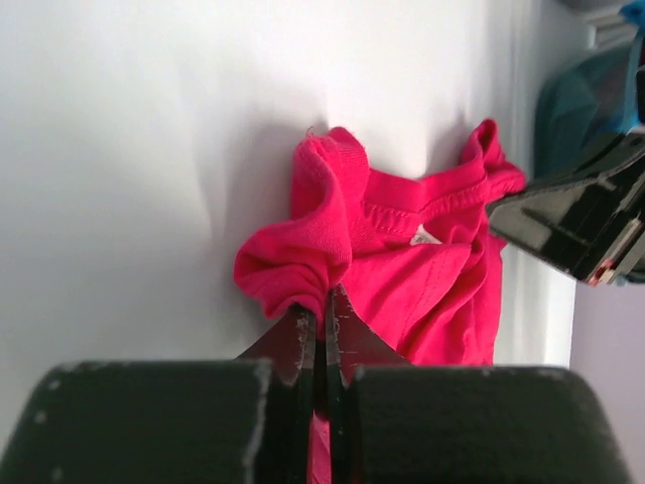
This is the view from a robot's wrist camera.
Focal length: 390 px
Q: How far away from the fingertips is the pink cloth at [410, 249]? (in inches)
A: 2.6 inches
